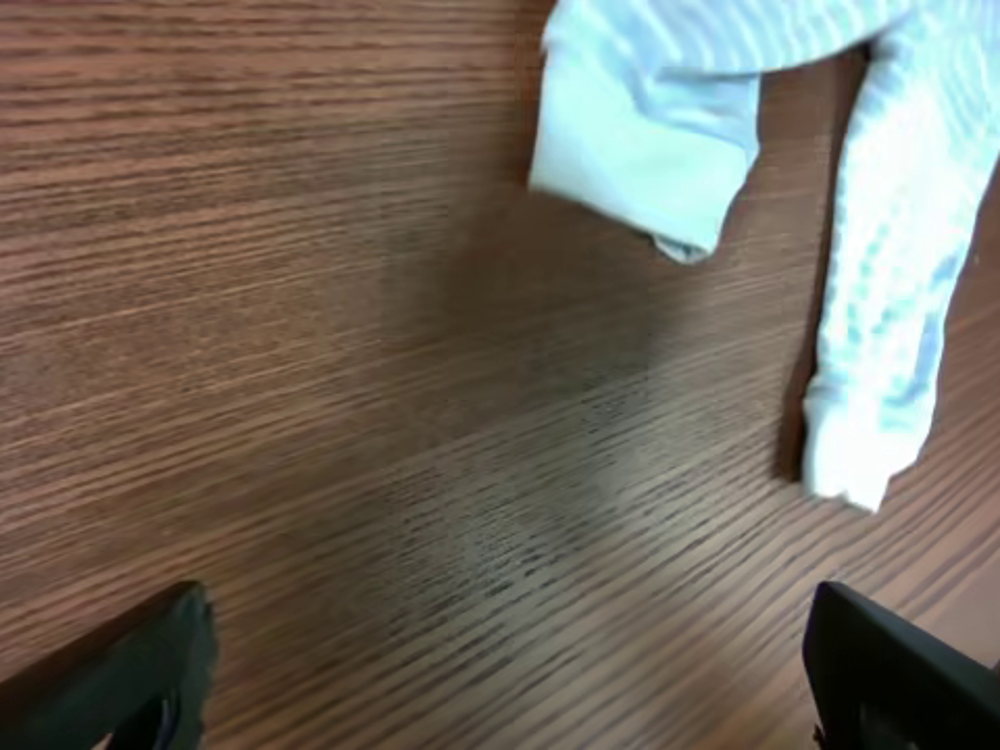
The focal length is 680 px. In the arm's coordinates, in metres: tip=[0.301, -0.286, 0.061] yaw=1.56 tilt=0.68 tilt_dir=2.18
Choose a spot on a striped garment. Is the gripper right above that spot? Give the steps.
Striped garment: pixel (655, 61)
Going straight down, the gripper lands at: (336, 499)
Error right in the image ≈ 0.090 m
Error up in the image ≈ 0.115 m
Image right, in the arm's axes = (cos(yaw), sin(yaw)) = (cos(1.56), sin(1.56)) = (0.011, 1.000)
Image up, in the arm's axes = (-sin(yaw), cos(yaw)) = (-1.000, 0.011)
Move = error right × image right + error up × image up = 0.090 × (0.011, 1.000) + 0.115 × (-1.000, 0.011) = (-0.114, 0.091) m
New position = tip + move = (0.301, -0.286) + (-0.114, 0.091) = (0.187, -0.195) m
Distance to move = √((-0.114)² + 0.091²) = 0.146 m
Lined up (within 0.02 m)? 0.146 ≥ 0.02, so no
